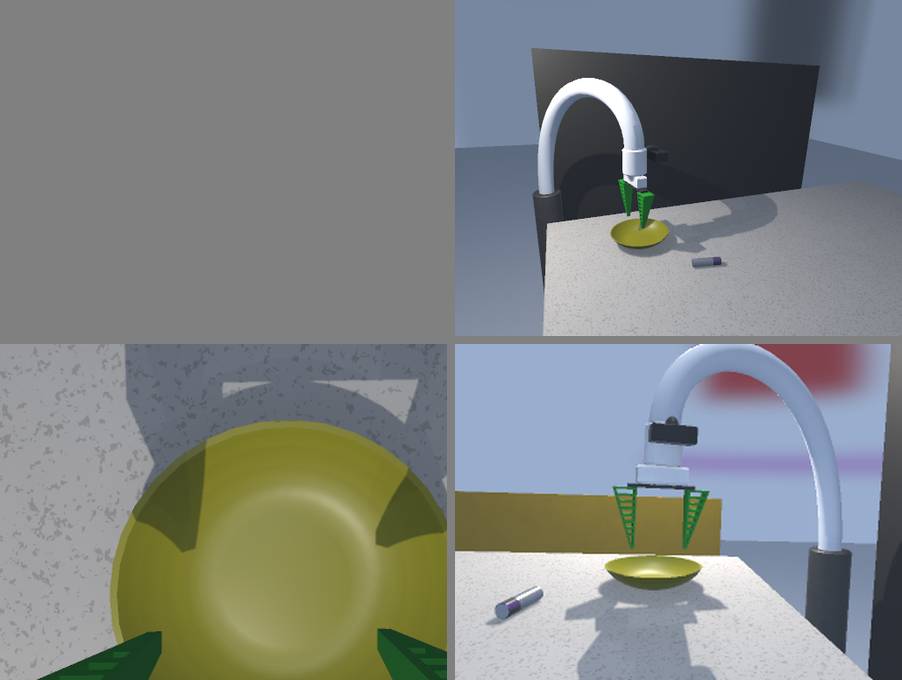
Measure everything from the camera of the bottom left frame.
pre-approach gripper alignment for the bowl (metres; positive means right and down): [0.007, -0.006]
